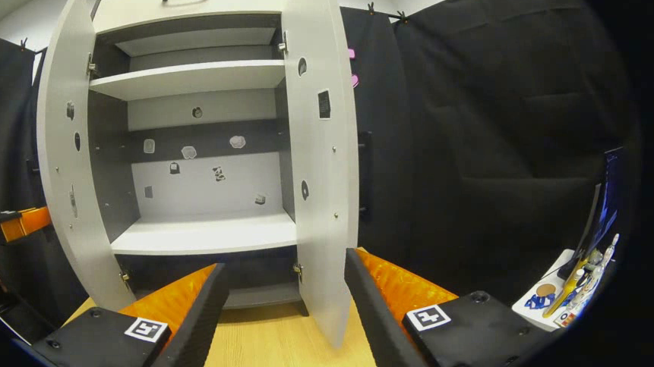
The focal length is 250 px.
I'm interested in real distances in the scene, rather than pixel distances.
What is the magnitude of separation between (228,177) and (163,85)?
0.412 metres

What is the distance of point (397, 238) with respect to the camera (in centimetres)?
132.4

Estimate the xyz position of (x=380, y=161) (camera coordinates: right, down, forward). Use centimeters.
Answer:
(26.5, -11.5, 118.0)

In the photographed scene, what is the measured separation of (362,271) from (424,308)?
49mm

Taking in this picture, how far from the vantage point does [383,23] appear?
105.9 cm

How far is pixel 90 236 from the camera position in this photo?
1.060 ft

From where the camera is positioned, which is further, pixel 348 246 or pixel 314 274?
pixel 314 274

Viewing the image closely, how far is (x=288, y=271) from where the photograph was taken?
2.550 ft

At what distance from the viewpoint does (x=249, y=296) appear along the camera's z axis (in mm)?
627

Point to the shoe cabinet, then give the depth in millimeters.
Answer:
(192, 109), 678 millimeters

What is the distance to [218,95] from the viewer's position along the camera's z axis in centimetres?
70.3

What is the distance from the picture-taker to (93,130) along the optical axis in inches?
14.32

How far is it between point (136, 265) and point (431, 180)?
1353 millimetres

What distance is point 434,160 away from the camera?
1.187 meters

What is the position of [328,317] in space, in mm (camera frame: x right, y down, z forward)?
(18, 310, 430)

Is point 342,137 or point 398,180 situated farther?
point 398,180

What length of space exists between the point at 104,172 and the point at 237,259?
1.801 ft

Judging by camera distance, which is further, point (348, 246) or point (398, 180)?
point (398, 180)
